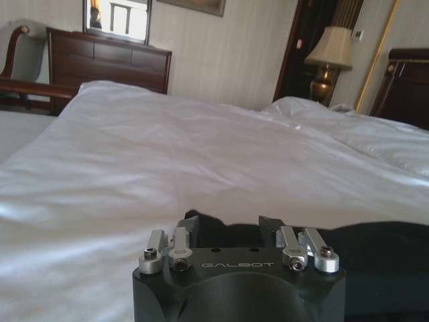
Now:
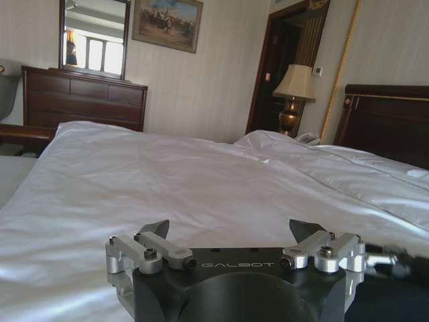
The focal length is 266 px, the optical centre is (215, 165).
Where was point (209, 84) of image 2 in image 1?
[236, 51]
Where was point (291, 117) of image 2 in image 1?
[323, 86]
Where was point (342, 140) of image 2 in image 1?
[381, 111]
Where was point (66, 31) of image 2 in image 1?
out of view
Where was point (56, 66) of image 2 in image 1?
[80, 29]
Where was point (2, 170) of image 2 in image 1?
[25, 126]
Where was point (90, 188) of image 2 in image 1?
[109, 138]
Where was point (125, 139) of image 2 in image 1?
[148, 99]
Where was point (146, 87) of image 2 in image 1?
[170, 52]
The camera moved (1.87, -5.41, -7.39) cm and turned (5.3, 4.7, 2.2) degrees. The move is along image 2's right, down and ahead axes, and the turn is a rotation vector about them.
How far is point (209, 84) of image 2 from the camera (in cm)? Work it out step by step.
In image 1: (236, 51)
Lens distortion: small
Corrected for the turn = (236, 51) rotated by (-5.3, -4.7, -2.2) degrees = (210, 79)
Parallax in y = 79 - 84 = -5 px, too small to triangulate
Depth ≈ 360.1 cm
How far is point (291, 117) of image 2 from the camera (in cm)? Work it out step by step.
In image 1: (323, 86)
Lens distortion: small
Corrected for the turn = (323, 86) rotated by (-5.3, -4.7, -2.2) degrees = (294, 111)
Parallax in y = 111 - 117 = -6 px, too small to triangulate
Depth ≈ 264.7 cm
